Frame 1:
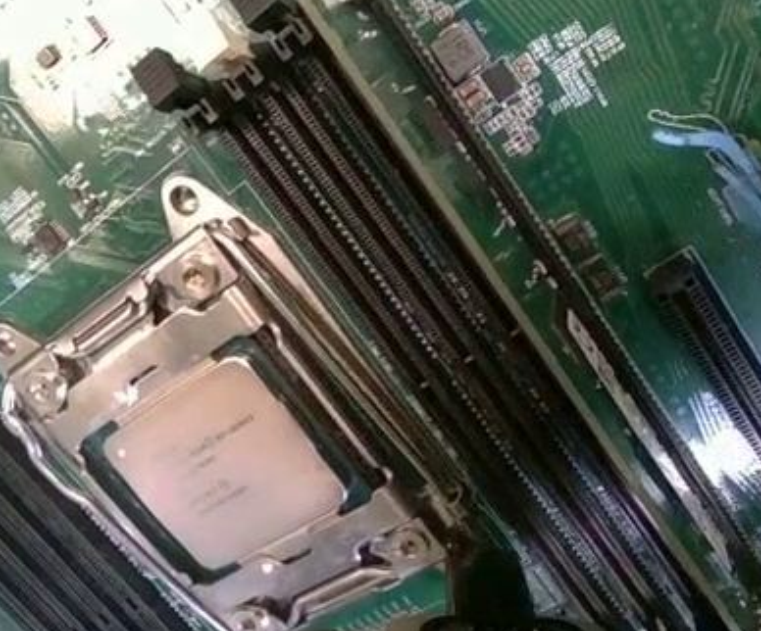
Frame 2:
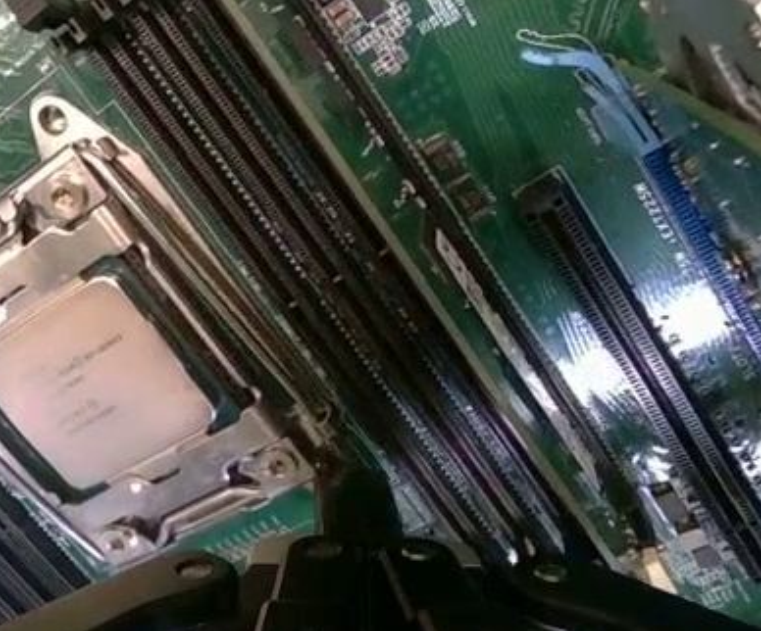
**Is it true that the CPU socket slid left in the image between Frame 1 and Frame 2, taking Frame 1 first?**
yes

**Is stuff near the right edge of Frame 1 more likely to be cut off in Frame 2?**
no

